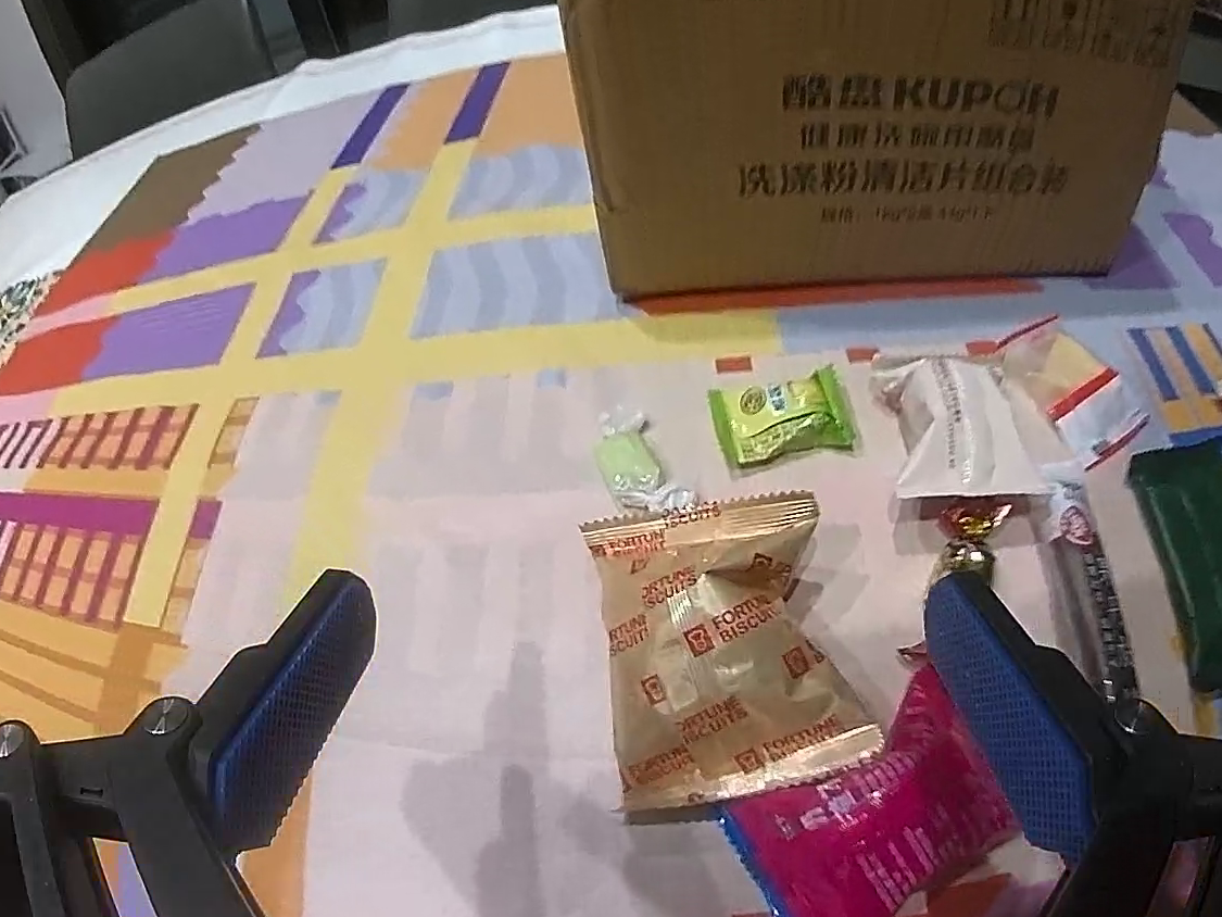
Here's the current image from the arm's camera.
A curtain is raised over the photo from its bottom edge. Which of the gold biscuit packet at (726,703) or the light green packet at (768,418) gets covered first?

The gold biscuit packet.

If you slide a sheet of paper down over the printed photo from its top edge, which of the light green packet at (768,418) or the gold biscuit packet at (726,703) gets hidden first?

The light green packet.

